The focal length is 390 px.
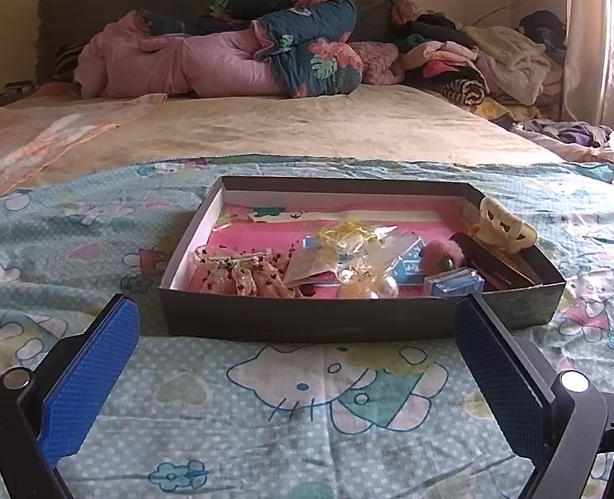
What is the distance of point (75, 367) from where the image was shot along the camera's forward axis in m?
0.07

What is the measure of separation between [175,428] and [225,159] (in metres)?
0.46

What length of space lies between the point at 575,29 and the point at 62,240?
87.13 inches

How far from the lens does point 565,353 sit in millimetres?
242

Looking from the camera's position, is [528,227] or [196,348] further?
[528,227]

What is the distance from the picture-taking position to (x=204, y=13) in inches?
59.90

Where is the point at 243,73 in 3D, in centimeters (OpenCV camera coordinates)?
(-21.6, -59.2, 120.4)

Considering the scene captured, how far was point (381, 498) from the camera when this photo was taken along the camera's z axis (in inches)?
6.48

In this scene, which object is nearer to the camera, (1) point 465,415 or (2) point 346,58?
(1) point 465,415

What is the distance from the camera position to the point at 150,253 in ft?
1.13

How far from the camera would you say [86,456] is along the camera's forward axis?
0.16 meters

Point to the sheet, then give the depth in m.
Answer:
(232, 422), 0.201 m

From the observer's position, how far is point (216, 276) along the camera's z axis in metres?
0.28

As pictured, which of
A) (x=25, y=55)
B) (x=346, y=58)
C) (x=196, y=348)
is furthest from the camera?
(x=25, y=55)

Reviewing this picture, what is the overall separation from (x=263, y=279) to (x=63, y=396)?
21.7 centimetres

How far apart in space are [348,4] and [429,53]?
0.47 metres

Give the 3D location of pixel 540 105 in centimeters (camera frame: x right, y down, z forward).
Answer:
(118.4, -67.4, 158.1)

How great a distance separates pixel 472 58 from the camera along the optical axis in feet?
5.17
